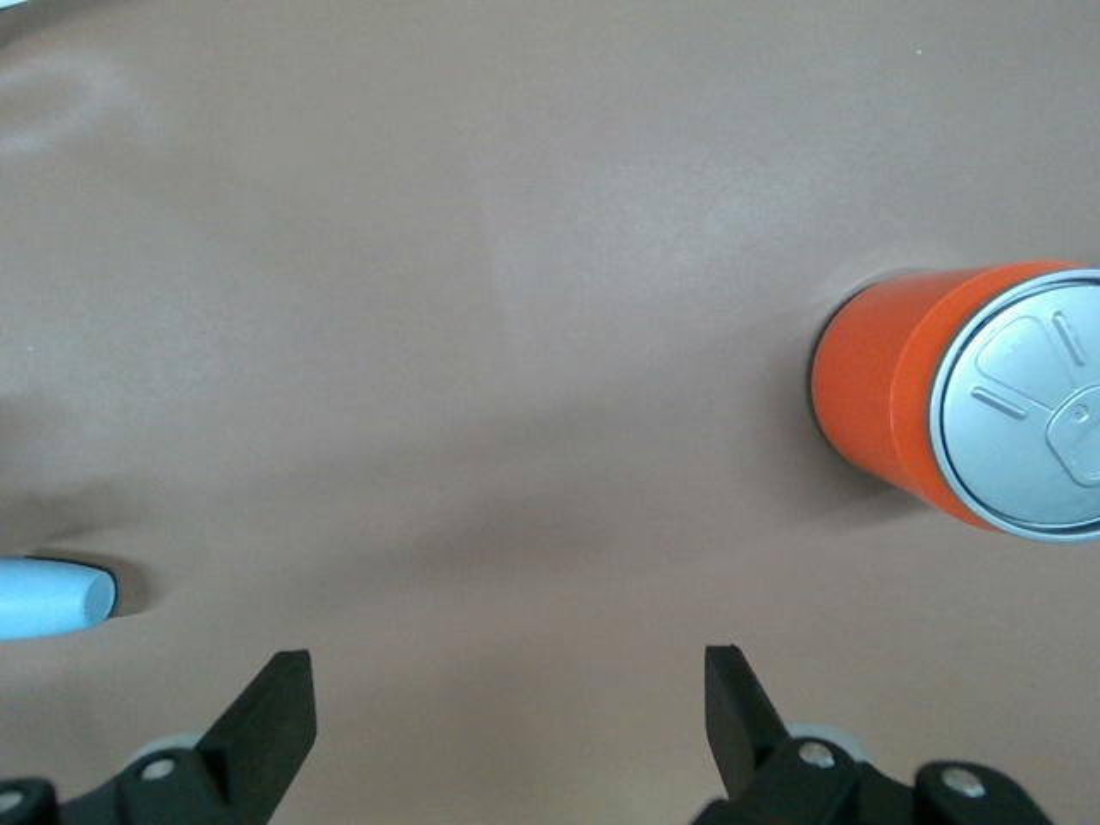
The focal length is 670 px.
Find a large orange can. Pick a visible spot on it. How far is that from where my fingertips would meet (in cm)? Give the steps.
Where the fingertips would meet: pixel (510, 657), depth ~ 16.4 cm
Large orange can: pixel (956, 378), depth ~ 39.5 cm
Forward = object depth - fingertip depth = 39.5 - 16.4 = 23.1 cm
Right of the fingertips ~ 25.1 cm
Down from the fingertips ~ -8.1 cm
Straight-line distance = sqrt(forward**2 + right**2 + down**2) = sqrt(23.1**2 + 25.1**2 + (-8.1)**2) = 35.1 cm
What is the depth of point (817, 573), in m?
0.62
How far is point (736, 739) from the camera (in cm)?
12.9
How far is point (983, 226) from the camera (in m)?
0.56
